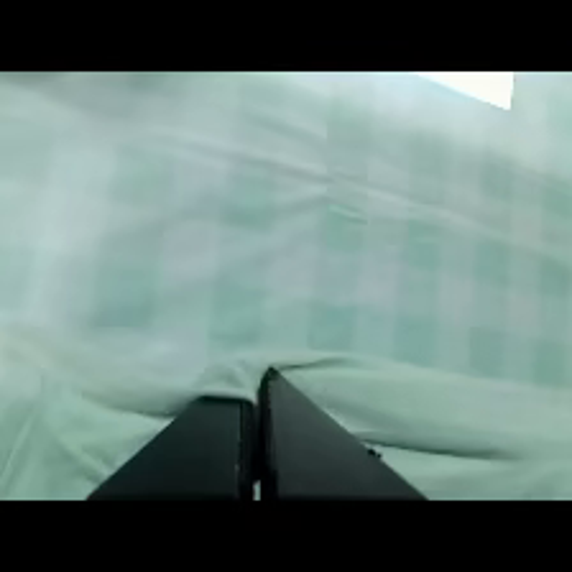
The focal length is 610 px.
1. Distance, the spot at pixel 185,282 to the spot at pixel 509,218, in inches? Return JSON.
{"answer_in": 11.7}
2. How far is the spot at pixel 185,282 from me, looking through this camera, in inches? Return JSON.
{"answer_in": 15.7}
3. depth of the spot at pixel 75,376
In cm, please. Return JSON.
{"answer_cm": 36.3}
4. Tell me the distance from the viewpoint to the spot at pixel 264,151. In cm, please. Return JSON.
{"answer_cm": 43.0}
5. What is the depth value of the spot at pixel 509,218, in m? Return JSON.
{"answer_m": 0.528}
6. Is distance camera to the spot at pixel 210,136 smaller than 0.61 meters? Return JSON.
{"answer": true}
